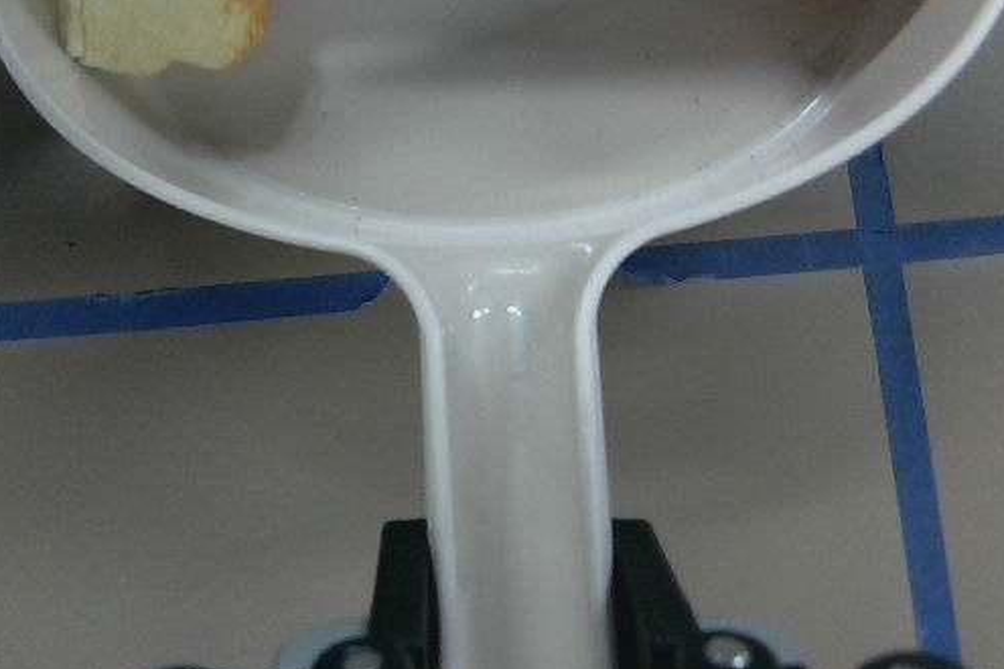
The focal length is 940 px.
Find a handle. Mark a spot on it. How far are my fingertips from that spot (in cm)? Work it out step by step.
Where the fingertips would meet: at (515, 580), depth ≈ 16.0 cm
Handle: at (508, 317), depth ≈ 16.1 cm
Forward = object depth - fingertip depth = 16.1 - 16.0 = 0.1 cm
Right of the fingertips ≈ -0.1 cm
Down from the fingertips ≈ -4.5 cm
Straight-line distance = √(forward² + right² + down²) = √(0.1² + (-0.1)² + (-4.5)²) = 4.5 cm
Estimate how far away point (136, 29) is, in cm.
20.9
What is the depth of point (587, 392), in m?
0.155
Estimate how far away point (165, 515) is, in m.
0.231
